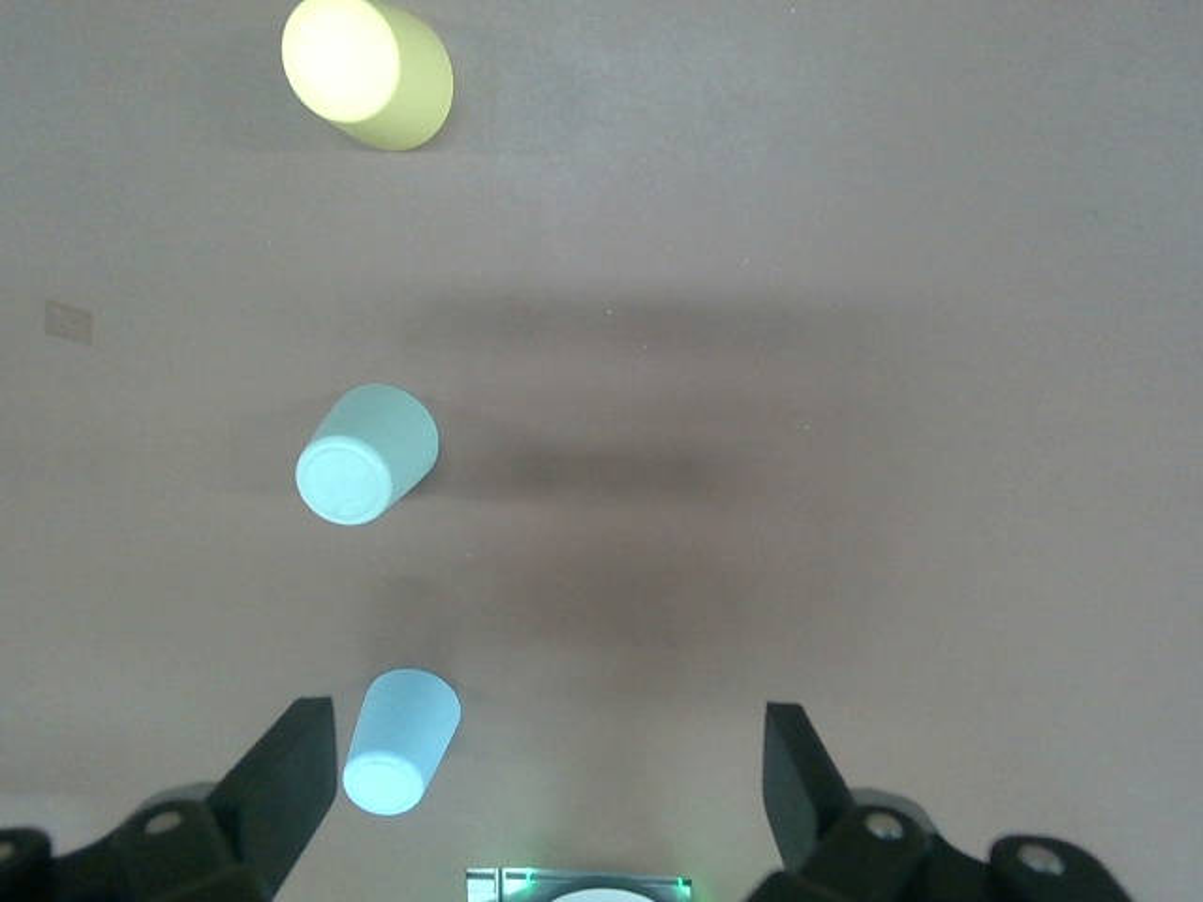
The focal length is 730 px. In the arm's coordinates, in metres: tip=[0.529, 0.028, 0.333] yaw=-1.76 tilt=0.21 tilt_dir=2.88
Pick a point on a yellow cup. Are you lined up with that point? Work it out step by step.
Yellow cup: at (365, 64)
Where the gripper would land: (591, 382)
Gap right in the image ≈ -0.103 m
Gap up in the image ≈ 0.177 m
Image right, in the arm's axes = (cos(yaw), sin(yaw)) = (cos(-1.76), sin(-1.76)) = (-0.188, -0.982)
Image up, in the arm's axes = (-sin(yaw), cos(yaw)) = (0.982, -0.188)
Move = gap right × image right + gap up × image up = -0.103 × (-0.188, -0.982) + 0.177 × (0.982, -0.188) = (0.193, 0.068) m
Target = tip + move = (0.529, 0.028) + (0.193, 0.068) = (0.722, 0.096) m
Distance to move = √(0.193² + 0.068²) = 0.205 m
Lined up (within 0.02 m)? 0.205 ≥ 0.02, so no
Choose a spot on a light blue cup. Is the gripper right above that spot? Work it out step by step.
Light blue cup: at (373, 446)
Where the gripper would land: (591, 382)
Gap right in the image ≈ -0.122 m
Gap up in the image ≈ -0.016 m
Image right, in the arm's axes = (cos(yaw), sin(yaw)) = (cos(-1.76), sin(-1.76)) = (-0.188, -0.982)
Image up, in the arm's axes = (-sin(yaw), cos(yaw)) = (0.982, -0.188)
Move = gap right × image right + gap up × image up = -0.122 × (-0.188, -0.982) + (-0.016) × (0.982, -0.188) = (0.007, 0.123) m
Target = tip + move = (0.529, 0.028) + (0.007, 0.123) = (0.536, 0.151) m
Distance to move = √(0.007² + 0.123²) = 0.123 m
Lined up (within 0.02 m)? 0.123 ≥ 0.02, so no
